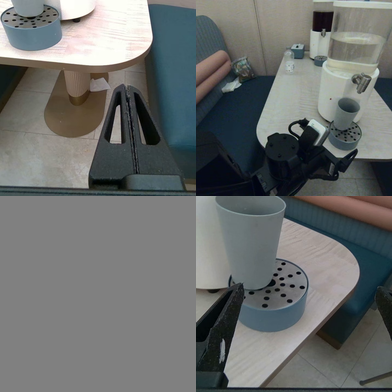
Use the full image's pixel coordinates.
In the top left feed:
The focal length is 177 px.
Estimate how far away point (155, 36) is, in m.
1.013
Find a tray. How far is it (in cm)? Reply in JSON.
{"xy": [31, 35], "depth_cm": 35.2}
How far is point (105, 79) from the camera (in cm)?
131.9
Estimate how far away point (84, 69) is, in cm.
36.3
